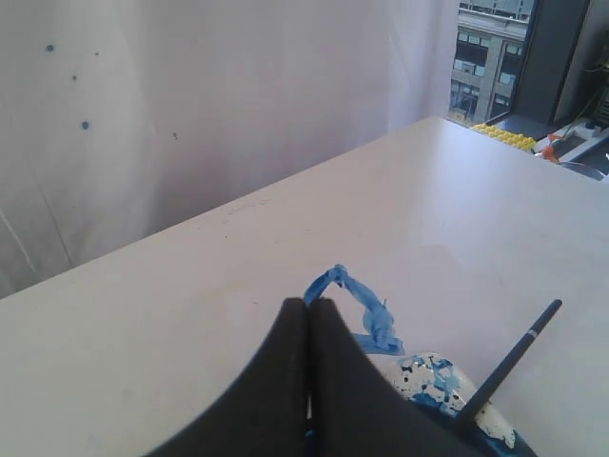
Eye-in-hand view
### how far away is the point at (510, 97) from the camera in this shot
2.581 metres.

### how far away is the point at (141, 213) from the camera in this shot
0.702 metres.

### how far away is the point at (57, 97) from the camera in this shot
0.566 metres.

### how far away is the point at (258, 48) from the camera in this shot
0.716 metres.

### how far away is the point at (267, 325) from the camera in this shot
0.523 metres.

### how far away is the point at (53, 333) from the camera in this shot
0.535 metres.

